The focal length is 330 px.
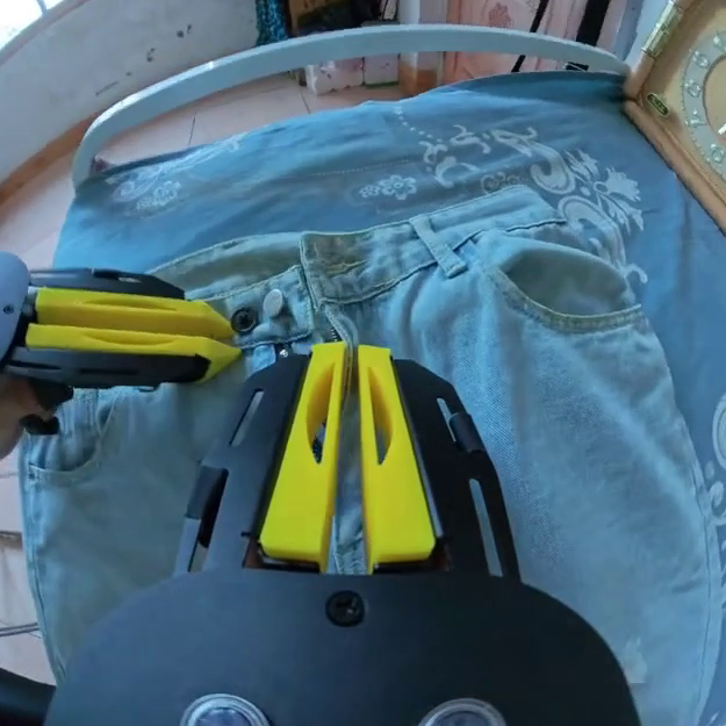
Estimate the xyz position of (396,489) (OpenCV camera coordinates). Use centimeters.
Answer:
(0.8, 2.9, 7.2)

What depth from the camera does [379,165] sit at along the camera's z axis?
0.874ft

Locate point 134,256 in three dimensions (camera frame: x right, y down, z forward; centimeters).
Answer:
(-19.7, -9.2, 23.2)

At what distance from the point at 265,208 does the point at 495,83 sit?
36.4 cm

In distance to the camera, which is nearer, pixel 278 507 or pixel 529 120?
pixel 278 507

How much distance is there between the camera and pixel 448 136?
0.927 ft

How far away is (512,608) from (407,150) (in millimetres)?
336

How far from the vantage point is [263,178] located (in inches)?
10.23

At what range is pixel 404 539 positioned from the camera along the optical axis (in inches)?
2.45

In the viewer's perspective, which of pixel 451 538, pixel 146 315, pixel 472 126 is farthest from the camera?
pixel 472 126

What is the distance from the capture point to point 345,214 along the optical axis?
24.5 centimetres

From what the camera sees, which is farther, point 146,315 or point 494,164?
point 494,164

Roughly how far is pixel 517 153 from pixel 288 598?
388 mm

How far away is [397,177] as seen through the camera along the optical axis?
0.858 ft

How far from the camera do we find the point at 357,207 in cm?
24.8

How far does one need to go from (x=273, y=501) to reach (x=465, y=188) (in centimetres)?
28.5

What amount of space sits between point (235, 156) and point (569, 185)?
342 mm

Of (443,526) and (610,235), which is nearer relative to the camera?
(443,526)

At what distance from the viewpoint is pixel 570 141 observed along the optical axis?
29.5 centimetres

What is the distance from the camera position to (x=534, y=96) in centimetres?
32.1

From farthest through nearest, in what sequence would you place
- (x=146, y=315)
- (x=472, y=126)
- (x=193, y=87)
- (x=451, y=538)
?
(x=472, y=126)
(x=193, y=87)
(x=146, y=315)
(x=451, y=538)

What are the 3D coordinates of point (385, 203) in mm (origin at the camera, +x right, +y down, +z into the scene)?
(19, -130, 249)
